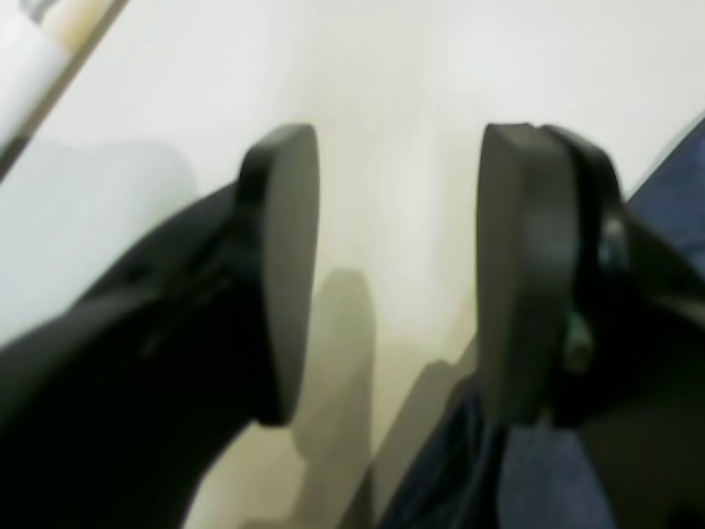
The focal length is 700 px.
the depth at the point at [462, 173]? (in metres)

0.204

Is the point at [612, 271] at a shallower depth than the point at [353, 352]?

yes

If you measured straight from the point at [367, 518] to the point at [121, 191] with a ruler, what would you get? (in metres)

0.112

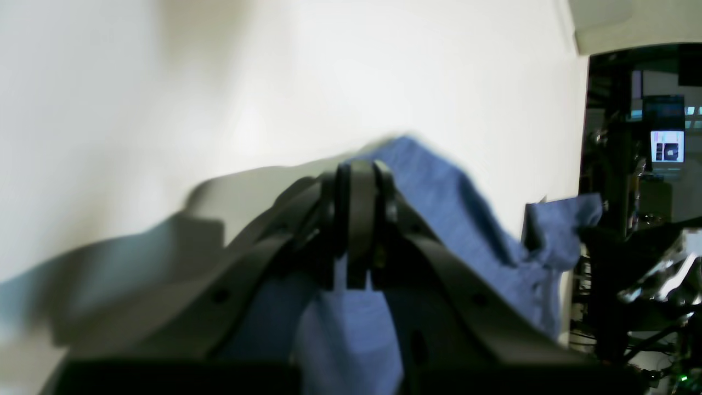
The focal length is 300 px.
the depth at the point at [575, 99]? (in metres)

0.647

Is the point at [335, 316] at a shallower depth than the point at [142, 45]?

no

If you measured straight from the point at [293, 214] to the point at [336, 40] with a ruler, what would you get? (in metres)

0.106

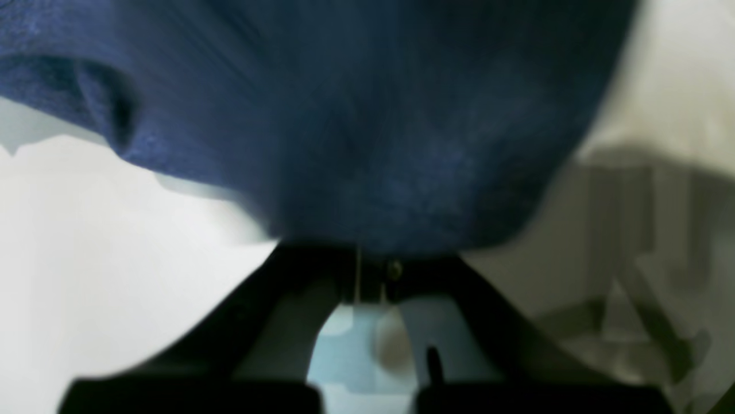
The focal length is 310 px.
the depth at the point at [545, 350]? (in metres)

0.053

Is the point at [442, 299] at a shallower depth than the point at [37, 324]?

yes

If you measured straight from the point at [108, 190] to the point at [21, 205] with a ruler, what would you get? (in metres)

0.039

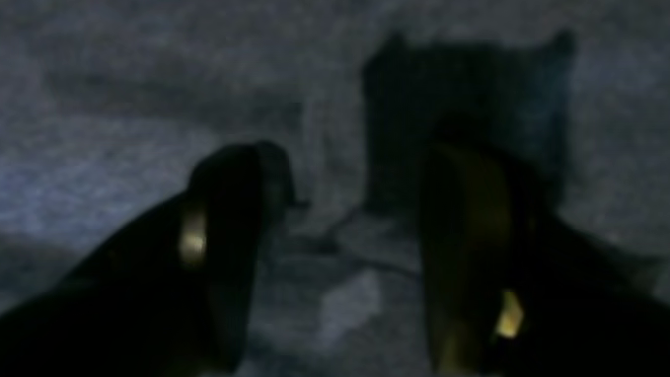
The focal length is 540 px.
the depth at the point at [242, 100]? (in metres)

0.110

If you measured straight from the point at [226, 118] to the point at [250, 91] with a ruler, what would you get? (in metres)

0.008

